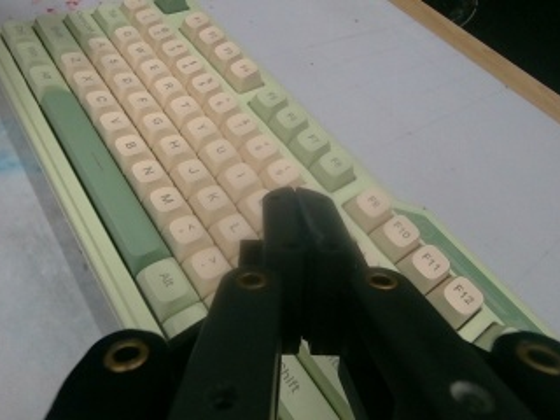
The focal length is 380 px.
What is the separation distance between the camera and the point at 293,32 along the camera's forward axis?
13.53 inches

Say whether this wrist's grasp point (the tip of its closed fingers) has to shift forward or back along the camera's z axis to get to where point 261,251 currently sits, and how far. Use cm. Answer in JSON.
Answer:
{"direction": "back", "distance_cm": 2.3}

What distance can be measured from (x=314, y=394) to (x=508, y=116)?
0.310 m

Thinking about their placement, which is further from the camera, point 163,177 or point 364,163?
point 364,163

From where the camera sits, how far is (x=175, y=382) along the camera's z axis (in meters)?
0.060

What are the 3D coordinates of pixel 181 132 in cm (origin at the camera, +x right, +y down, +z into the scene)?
(-5.4, -4.2, 20.4)

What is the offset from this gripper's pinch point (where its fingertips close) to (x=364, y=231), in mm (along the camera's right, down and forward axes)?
(37, 4, 72)

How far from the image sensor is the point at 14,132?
21.1cm

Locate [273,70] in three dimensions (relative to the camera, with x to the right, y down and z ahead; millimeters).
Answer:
(-5, -111, 302)

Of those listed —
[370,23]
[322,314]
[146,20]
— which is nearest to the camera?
[322,314]

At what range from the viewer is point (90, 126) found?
0.192 meters

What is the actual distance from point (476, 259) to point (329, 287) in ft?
0.460

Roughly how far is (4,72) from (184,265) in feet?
0.537

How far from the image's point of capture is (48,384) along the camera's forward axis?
144 millimetres

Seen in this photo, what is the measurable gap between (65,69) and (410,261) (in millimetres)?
211

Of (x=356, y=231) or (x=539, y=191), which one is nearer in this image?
(x=356, y=231)

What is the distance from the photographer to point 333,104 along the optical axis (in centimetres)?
29.4

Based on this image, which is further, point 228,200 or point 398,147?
point 398,147

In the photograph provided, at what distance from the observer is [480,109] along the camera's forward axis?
13.14 inches

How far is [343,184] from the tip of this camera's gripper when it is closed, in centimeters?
9.5

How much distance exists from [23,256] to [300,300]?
152 mm

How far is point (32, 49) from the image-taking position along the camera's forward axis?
21.2 centimetres

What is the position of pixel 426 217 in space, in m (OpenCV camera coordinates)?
(0.075, 0.004, 0.198)

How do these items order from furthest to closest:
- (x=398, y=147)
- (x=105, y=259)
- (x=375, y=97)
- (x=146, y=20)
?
(x=375, y=97) → (x=398, y=147) → (x=146, y=20) → (x=105, y=259)

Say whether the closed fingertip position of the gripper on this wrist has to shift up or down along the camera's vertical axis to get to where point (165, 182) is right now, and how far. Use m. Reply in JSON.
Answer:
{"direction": "up", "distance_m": 0.019}

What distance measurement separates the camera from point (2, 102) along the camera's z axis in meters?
0.222

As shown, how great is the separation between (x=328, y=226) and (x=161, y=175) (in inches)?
4.44
